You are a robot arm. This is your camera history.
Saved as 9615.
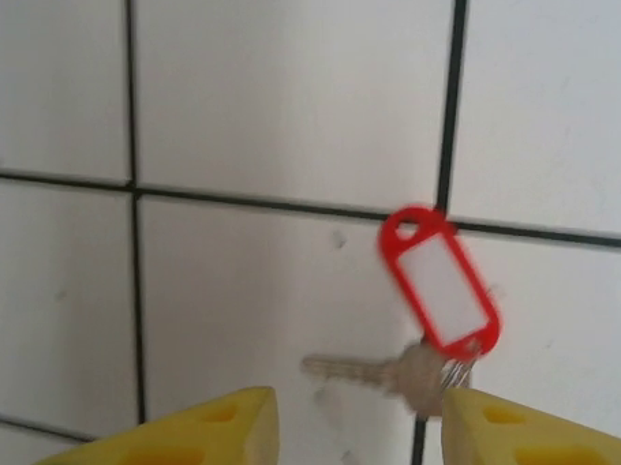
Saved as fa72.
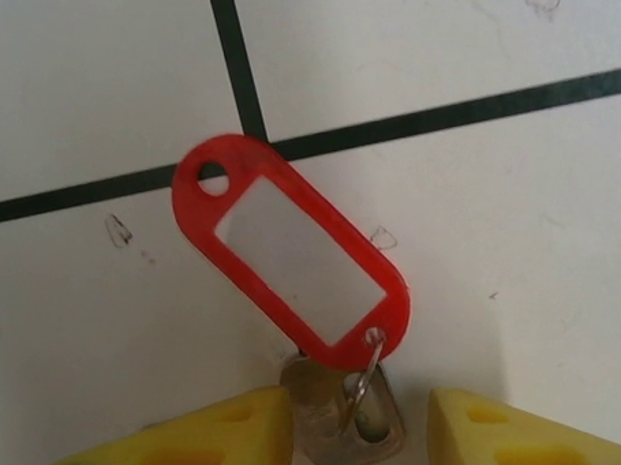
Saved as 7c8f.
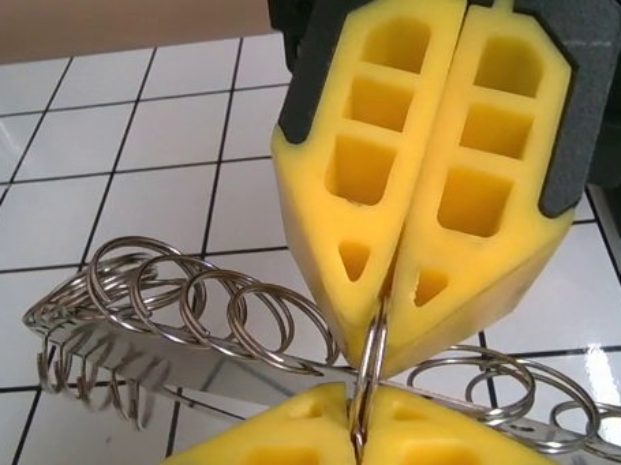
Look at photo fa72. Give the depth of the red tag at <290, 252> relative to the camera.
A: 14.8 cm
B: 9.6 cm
B
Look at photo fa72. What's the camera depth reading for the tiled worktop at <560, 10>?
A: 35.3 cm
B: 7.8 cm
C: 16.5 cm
B
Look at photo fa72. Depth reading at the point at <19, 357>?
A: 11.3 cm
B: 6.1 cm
A
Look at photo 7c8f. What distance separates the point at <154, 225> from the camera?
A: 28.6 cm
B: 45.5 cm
B
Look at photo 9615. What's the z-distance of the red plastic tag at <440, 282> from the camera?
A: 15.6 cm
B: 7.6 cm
A
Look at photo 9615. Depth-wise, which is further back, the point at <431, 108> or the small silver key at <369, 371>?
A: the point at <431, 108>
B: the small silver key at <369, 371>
B
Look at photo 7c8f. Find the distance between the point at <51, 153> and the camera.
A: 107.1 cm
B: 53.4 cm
B
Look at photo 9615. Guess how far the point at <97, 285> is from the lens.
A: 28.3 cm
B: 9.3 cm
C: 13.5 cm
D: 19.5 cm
D
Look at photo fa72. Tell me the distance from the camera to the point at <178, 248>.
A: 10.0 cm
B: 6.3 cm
A
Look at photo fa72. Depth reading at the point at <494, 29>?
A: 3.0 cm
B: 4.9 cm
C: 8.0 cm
C
